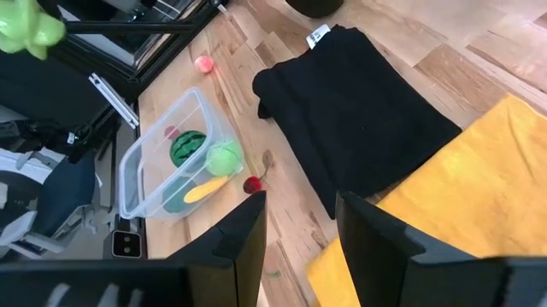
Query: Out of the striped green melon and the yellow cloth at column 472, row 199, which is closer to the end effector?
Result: The yellow cloth
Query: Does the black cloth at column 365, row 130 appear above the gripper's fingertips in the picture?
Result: Yes
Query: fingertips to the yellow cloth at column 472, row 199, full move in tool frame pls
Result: Right: 13.9 centimeters, down: 5.2 centimeters, forward: 9.2 centimeters
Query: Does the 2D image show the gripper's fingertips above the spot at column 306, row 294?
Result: Yes
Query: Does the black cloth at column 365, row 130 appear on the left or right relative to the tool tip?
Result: Right
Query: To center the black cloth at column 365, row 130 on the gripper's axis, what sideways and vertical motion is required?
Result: Right: 7.8 centimeters, down: 2.2 centimeters
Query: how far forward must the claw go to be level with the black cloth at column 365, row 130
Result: 18.0 centimeters
